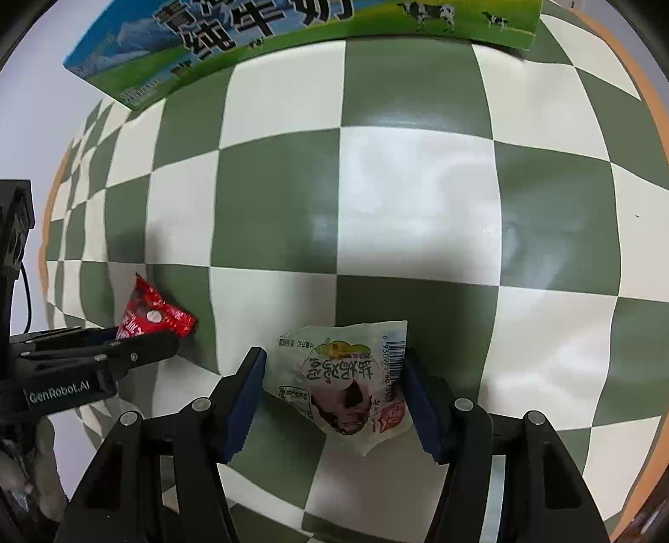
At which pixel can you see a pale green-white snack packet, and how far away, in centimetres? Format: JSON Answer: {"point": [346, 379], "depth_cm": 10.7}
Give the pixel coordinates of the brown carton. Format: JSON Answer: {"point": null}
Locate the worktop and estimate the distance from the camera (centimetres). Format: JSON Answer: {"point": [419, 217], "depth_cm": 11.0}
